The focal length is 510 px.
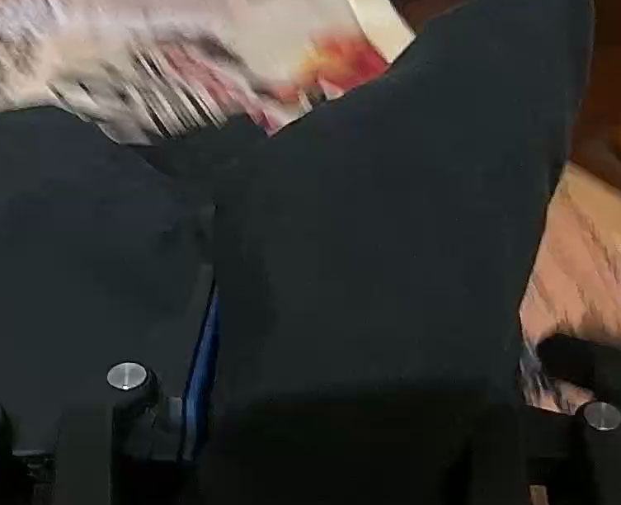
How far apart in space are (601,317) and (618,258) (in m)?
0.058

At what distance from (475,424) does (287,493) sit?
0.034 metres

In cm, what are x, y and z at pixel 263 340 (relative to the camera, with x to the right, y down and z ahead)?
(-0.8, 1.5, 8.6)

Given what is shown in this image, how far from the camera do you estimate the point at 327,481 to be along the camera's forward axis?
8.2 centimetres

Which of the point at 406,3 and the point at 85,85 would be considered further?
the point at 406,3

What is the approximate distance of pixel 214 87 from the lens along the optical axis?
14.92 inches

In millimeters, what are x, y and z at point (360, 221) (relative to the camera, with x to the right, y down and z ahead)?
(9, -6, 92)

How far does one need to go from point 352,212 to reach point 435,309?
0.024 m

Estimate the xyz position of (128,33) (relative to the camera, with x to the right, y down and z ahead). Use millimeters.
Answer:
(-175, -204, 429)

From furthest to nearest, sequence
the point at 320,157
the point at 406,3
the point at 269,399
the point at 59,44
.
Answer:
the point at 406,3, the point at 59,44, the point at 320,157, the point at 269,399

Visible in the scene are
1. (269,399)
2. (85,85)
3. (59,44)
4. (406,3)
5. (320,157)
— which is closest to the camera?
(269,399)

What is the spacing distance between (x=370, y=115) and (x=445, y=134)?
0.055 feet

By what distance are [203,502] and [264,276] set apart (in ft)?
0.144

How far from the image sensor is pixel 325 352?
0.081 m

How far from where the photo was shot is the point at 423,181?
94mm

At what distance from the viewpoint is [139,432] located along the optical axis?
78 mm

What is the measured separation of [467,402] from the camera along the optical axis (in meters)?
0.078

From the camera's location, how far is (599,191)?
0.319 metres

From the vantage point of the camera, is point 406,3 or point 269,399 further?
point 406,3

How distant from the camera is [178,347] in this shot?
0.093m

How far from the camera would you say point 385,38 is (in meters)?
0.516

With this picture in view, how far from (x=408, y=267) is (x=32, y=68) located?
0.420 metres

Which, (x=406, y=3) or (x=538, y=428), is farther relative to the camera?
(x=406, y=3)
